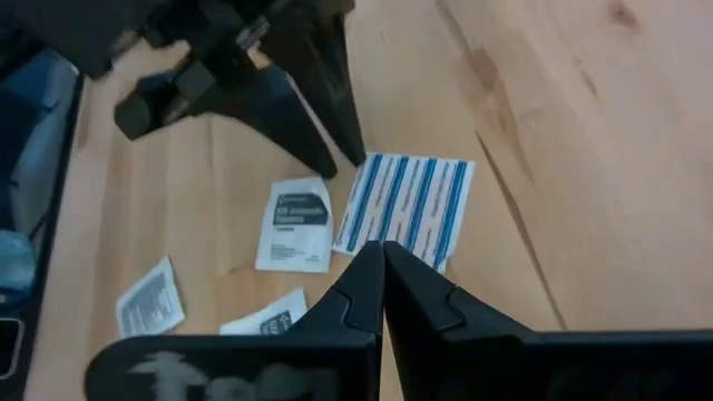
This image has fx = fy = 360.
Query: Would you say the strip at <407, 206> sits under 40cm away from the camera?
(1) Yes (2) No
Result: 1
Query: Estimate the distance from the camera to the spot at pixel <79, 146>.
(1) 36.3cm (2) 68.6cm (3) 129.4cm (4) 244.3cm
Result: 1
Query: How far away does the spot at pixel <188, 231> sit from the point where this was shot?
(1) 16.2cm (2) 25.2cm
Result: 2
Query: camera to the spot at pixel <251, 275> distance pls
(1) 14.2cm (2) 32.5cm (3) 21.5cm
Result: 3
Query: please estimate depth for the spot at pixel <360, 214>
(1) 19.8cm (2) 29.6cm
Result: 1
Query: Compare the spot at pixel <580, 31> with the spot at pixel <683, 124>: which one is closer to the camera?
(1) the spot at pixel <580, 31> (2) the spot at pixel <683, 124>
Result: 2
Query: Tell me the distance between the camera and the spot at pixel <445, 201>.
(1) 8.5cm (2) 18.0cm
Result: 2
